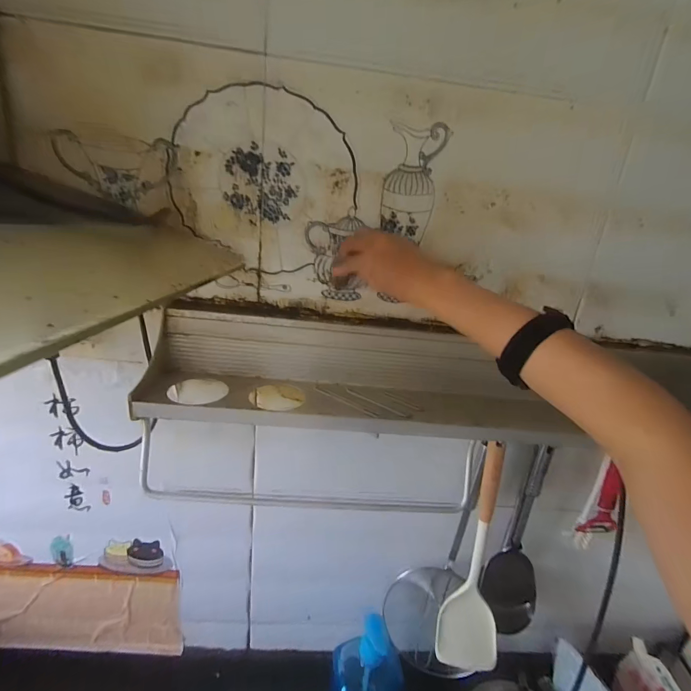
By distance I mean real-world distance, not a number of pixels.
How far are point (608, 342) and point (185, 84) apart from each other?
2.166 feet

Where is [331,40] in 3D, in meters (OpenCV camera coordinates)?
(-0.015, -0.339, 0.392)

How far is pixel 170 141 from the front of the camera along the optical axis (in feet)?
1.362

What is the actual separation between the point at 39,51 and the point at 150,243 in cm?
22.3

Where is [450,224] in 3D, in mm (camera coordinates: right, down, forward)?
(137, -158, 463)

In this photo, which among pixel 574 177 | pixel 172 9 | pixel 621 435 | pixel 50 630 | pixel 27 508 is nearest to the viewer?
pixel 621 435

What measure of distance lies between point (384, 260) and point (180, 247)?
256mm

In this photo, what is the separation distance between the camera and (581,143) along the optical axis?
1.439ft

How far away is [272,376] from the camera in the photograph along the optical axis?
48.5 centimetres

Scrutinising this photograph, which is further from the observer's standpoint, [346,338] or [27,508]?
[27,508]

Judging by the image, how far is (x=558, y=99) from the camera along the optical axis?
42.4cm

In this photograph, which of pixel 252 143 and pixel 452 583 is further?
pixel 452 583

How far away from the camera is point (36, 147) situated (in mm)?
408

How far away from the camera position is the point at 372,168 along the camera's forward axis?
435 mm

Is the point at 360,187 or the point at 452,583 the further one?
the point at 452,583

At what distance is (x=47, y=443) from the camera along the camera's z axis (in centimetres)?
53.4

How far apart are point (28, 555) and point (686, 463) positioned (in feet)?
2.934

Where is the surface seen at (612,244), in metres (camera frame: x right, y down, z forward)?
(0.367, -0.139, 0.485)

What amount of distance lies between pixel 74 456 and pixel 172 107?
1.698 feet

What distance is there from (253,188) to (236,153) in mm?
42

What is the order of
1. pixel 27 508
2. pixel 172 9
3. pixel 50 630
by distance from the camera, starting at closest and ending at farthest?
pixel 172 9, pixel 27 508, pixel 50 630

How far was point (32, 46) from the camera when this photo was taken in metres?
0.381

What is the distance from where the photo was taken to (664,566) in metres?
0.202
